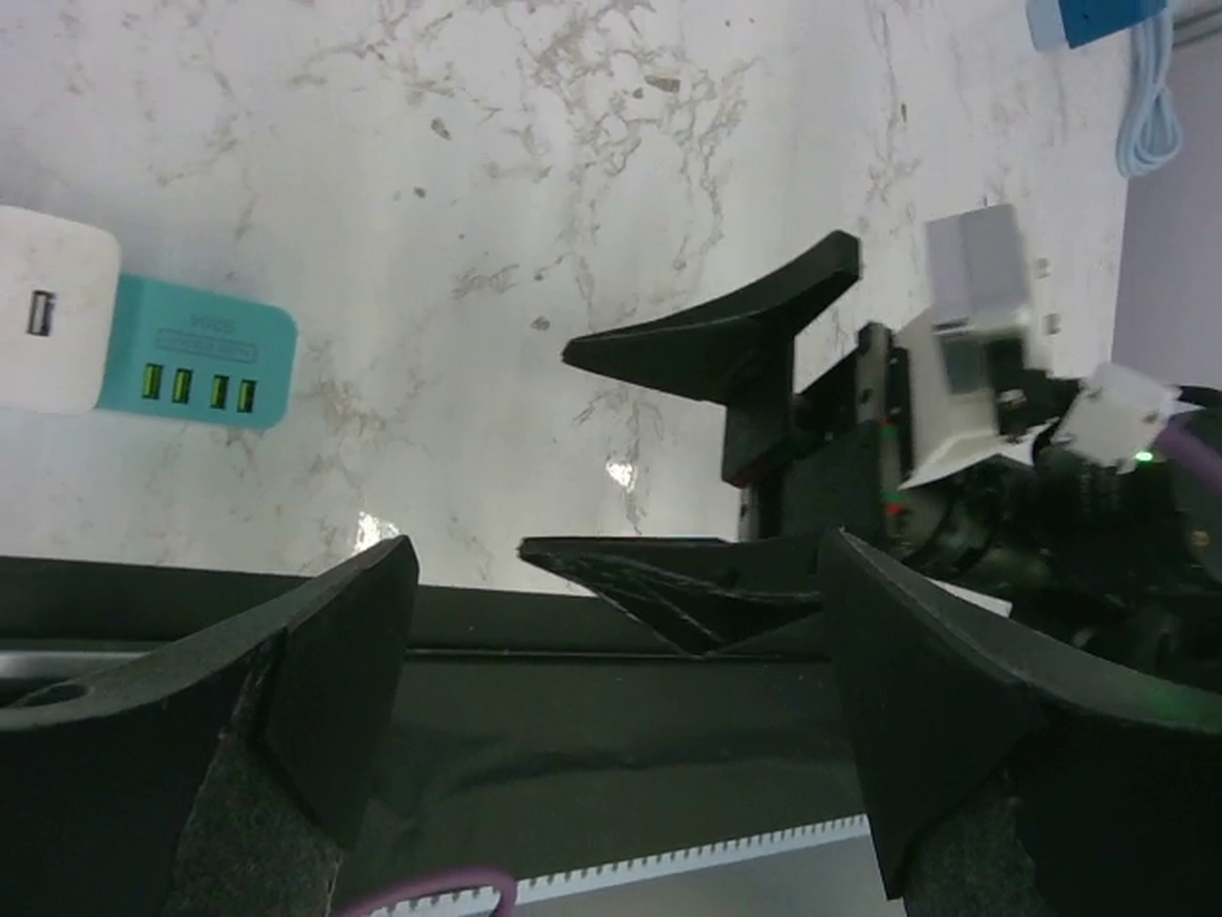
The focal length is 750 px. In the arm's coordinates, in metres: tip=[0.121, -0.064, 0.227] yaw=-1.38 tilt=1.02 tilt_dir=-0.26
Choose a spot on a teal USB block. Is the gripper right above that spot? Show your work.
Teal USB block: at (197, 354)
Where the gripper would land: (324, 501)
Gap right in the picture ≈ -0.053 m
Gap up in the picture ≈ 0.058 m
Picture right, in the arm's axes = (cos(yaw), sin(yaw)) = (cos(-1.38), sin(-1.38)) = (0.190, -0.982)
Picture up, in the arm's axes = (-sin(yaw), cos(yaw)) = (0.982, 0.190)
Move = gap right · picture right + gap up · picture up = -0.053 · (0.190, -0.982) + 0.058 · (0.982, 0.190) = (0.047, 0.063) m
Goal = tip + move = (0.121, -0.064) + (0.047, 0.063) = (0.168, -0.001) m
Length of the move = √(0.047² + 0.063²) = 0.079 m
Lined up (within 0.02 m)? 0.079 ≥ 0.02, so no
